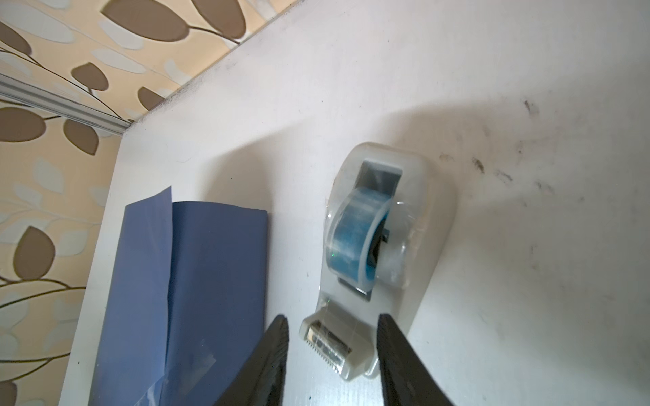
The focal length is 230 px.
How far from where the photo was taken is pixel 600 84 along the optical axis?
112 mm

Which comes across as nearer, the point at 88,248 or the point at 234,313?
the point at 234,313

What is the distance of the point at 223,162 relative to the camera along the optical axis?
294 mm

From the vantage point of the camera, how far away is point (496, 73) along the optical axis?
0.14 metres

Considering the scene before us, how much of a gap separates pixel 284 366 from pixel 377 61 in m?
0.20

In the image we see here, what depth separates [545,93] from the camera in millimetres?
123

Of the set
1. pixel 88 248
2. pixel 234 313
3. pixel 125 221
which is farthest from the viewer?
pixel 88 248

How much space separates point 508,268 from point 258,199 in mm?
210

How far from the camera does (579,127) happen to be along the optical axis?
0.370ft

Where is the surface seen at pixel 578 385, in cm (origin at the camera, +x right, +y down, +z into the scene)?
(10.6, 7.6, 9.7)

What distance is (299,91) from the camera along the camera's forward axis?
0.776 feet

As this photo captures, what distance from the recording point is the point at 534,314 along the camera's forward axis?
0.358 feet

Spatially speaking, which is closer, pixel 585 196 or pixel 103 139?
pixel 585 196

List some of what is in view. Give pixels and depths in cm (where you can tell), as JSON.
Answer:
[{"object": "tape dispenser", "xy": [383, 218], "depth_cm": 10.4}, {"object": "clear tape strip", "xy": [202, 358]}]

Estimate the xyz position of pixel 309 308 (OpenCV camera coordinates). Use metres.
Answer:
(-0.019, 0.082, 0.180)

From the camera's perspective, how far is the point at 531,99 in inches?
4.94

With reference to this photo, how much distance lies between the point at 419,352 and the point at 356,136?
0.14 m

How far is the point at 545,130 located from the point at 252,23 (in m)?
0.38
